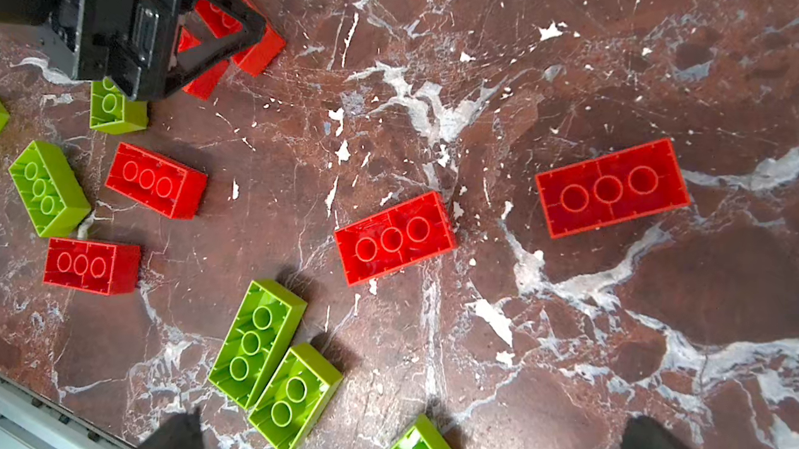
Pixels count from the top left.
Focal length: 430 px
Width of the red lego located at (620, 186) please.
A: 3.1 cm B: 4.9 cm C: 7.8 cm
A

